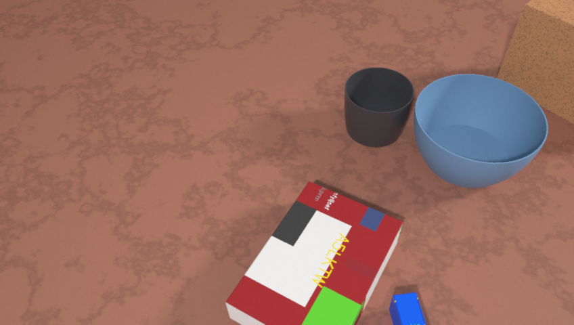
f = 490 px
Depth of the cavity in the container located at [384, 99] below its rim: 4.8 cm
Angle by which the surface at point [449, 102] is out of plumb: 18 deg
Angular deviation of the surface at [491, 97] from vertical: 12 deg
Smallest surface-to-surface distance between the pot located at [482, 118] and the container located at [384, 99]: 0.4 cm
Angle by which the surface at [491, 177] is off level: 77 deg
